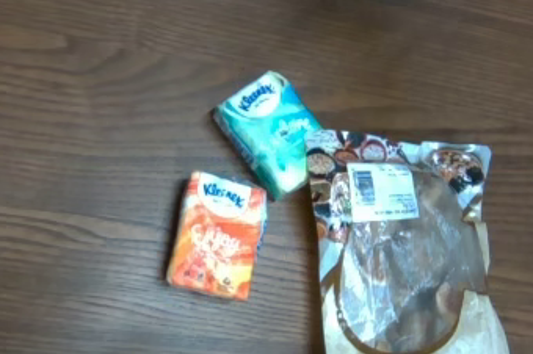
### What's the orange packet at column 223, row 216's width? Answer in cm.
Around 5.1 centimeters.

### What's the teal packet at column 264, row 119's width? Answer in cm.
Around 5.5 centimeters.

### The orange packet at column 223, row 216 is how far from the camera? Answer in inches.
Around 12.6 inches.

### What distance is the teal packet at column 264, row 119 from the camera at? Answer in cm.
Around 33.8 centimeters.

